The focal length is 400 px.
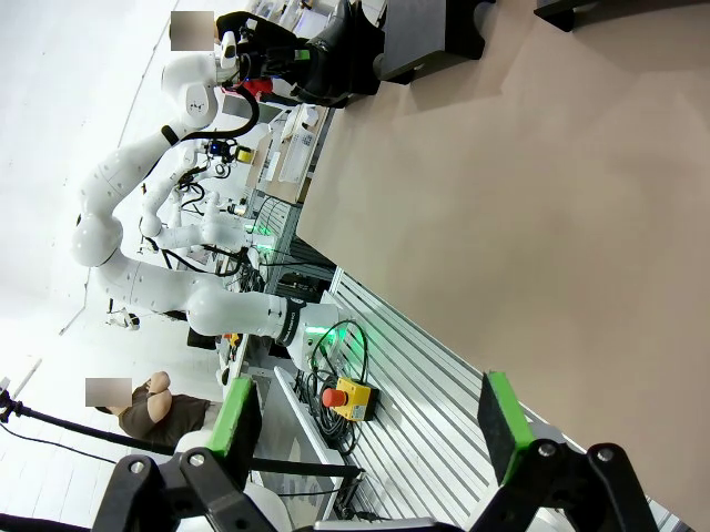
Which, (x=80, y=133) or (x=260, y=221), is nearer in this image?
(x=260, y=221)

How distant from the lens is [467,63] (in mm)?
537

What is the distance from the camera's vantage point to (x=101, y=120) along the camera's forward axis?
402.9cm

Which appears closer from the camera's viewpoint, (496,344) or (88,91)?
(496,344)

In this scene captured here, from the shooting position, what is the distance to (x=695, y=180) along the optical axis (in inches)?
8.43

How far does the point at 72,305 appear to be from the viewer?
4.111 meters

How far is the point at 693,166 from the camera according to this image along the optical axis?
0.707ft

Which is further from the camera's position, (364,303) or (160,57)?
(160,57)

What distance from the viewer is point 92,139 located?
4.028 metres

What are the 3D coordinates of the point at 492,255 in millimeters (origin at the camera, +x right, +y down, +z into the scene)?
(146, -20, 415)

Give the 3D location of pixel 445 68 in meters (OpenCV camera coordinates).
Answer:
(0.148, -0.342, 0.596)

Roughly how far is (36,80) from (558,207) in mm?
5803

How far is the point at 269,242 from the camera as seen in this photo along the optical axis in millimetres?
2183

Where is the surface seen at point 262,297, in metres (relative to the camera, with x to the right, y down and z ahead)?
(-0.237, 0.060, 0.999)

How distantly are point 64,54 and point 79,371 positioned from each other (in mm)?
3917

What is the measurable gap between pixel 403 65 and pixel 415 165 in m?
0.172

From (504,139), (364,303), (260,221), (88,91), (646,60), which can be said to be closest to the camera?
(646,60)

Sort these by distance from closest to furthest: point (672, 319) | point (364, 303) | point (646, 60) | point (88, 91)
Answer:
point (672, 319)
point (646, 60)
point (364, 303)
point (88, 91)

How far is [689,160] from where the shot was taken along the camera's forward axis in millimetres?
219

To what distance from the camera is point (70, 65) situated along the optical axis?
3668 millimetres

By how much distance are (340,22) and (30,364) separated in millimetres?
3854

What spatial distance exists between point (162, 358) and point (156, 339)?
1.272 ft

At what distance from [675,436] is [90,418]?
3.482 m
